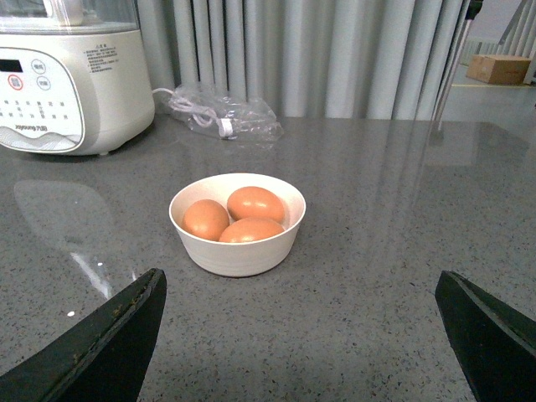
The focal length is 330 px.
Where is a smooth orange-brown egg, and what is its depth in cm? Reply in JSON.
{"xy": [248, 229], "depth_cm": 26.6}
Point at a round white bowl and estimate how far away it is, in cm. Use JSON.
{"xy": [255, 257], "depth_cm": 25.9}
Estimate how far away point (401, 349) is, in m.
0.223
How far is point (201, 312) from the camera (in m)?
0.248
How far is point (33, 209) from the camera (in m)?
0.372
